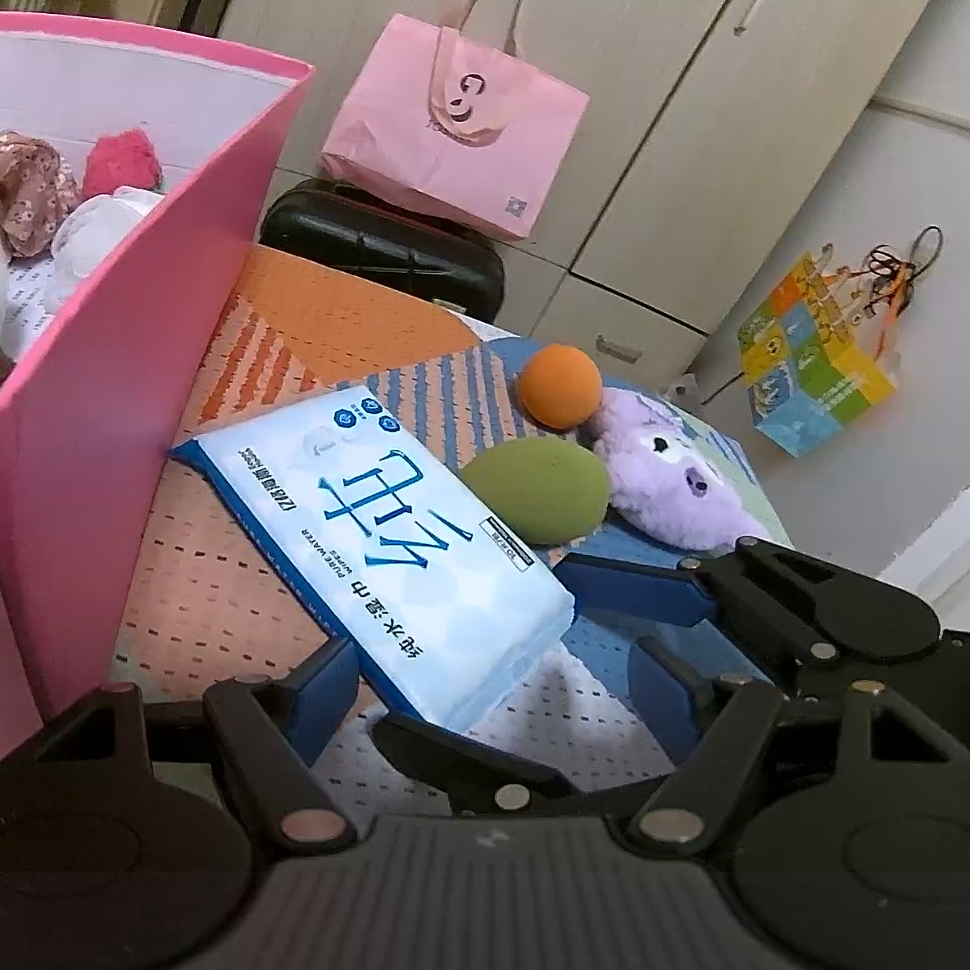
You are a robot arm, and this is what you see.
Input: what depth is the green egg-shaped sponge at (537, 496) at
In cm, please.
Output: 21.2
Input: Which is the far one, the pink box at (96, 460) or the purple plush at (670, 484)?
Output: purple plush
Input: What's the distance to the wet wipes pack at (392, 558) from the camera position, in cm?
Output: 17.7
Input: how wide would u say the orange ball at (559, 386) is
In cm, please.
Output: 4.3
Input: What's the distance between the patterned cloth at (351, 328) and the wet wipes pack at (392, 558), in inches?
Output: 6.1
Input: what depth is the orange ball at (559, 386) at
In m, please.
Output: 0.287
